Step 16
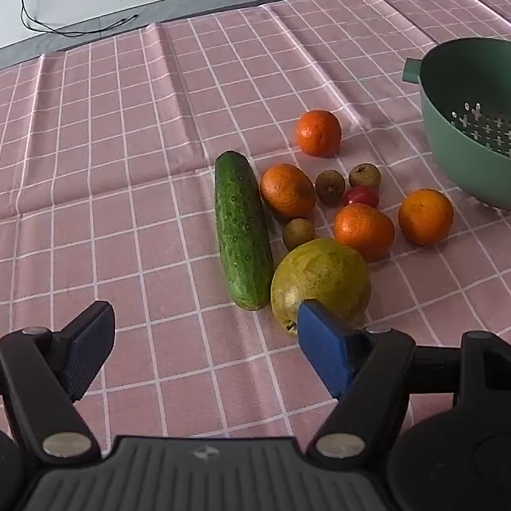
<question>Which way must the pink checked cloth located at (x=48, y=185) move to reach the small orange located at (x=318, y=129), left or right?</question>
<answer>Right.</answer>
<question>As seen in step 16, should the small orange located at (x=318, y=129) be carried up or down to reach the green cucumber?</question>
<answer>Down.</answer>
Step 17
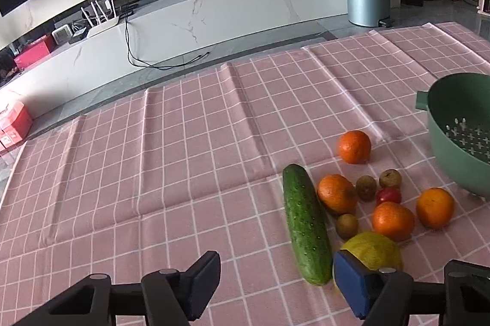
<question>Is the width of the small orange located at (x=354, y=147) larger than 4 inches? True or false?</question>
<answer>False.</answer>
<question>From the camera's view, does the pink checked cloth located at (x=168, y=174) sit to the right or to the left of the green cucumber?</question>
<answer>Left.</answer>
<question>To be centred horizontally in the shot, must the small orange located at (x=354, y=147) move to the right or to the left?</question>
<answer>Left.</answer>
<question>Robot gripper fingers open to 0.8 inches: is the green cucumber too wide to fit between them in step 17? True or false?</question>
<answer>True.</answer>
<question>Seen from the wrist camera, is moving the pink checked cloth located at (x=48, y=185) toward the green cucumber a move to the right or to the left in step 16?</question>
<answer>Right.</answer>
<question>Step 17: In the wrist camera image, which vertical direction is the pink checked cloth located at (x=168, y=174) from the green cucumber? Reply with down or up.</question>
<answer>Up.</answer>
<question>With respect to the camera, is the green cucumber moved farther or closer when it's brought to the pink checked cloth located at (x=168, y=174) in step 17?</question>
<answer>Farther.</answer>
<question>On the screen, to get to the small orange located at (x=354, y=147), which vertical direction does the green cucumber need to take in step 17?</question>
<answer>Up.</answer>
